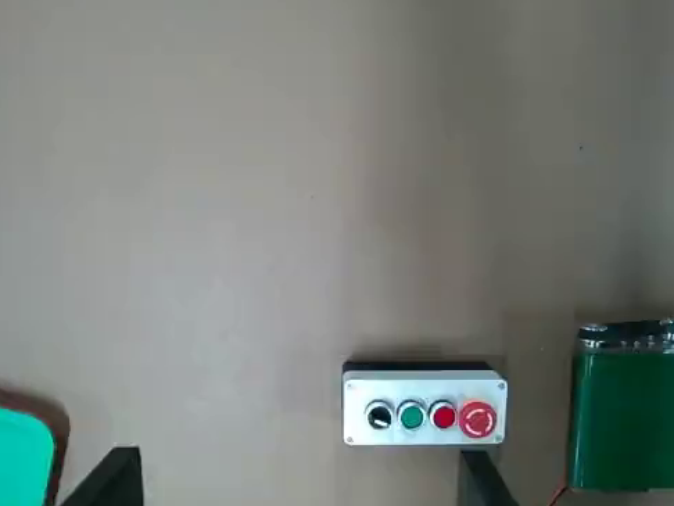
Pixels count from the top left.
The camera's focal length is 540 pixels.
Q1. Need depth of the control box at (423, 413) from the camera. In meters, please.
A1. Roughly 0.545 meters.

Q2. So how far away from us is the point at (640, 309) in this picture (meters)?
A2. Close to 0.616 meters.

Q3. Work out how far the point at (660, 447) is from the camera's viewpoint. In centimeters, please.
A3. That's 56.6 centimeters.

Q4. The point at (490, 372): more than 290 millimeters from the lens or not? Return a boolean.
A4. True

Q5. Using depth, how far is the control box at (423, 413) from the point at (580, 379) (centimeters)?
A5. Best guess: 17.5 centimeters.

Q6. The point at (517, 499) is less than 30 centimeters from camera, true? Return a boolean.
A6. False

